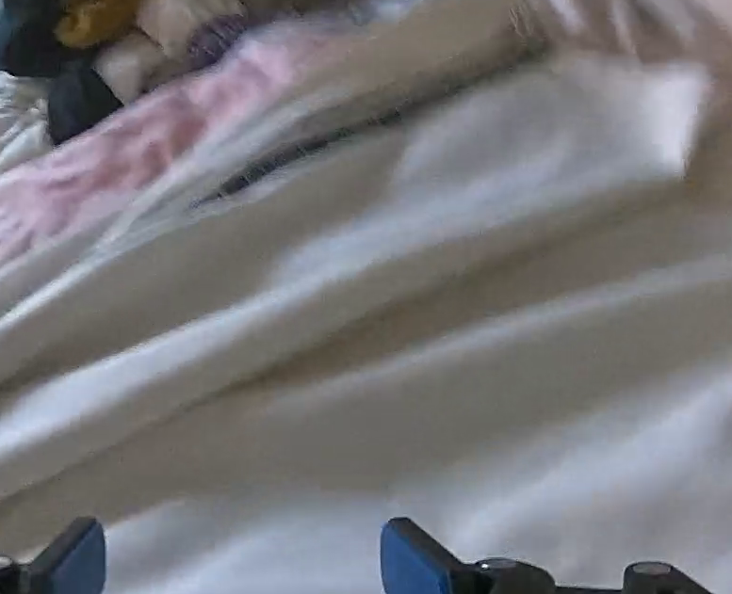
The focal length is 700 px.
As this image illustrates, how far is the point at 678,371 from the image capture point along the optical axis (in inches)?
9.40

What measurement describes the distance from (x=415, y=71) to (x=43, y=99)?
836 mm

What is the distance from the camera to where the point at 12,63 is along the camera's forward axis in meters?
1.078

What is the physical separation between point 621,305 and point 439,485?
0.336ft

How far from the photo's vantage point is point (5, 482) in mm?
251

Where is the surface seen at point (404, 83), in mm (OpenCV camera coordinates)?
(29, -144, 460)

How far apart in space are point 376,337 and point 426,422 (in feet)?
0.171

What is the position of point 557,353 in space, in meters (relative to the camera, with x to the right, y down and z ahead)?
(0.072, 0.020, 0.257)

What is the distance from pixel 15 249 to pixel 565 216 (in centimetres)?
34.2

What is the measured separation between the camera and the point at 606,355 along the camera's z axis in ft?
0.825

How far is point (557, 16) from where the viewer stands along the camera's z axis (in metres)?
0.505

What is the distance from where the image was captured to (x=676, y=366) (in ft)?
0.788

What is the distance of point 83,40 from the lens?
3.409 ft

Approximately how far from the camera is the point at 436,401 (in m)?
0.254

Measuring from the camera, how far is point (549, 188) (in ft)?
1.173

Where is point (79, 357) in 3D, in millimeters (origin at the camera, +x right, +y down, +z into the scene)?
(-142, 29, 329)

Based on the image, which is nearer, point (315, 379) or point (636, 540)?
point (636, 540)

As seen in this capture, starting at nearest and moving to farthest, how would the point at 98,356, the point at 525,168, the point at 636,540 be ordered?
the point at 636,540, the point at 98,356, the point at 525,168

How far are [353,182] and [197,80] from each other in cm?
22.5

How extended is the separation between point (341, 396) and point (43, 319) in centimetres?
16.6

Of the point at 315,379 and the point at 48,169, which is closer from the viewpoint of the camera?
the point at 315,379

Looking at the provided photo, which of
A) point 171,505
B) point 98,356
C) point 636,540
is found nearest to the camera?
point 636,540
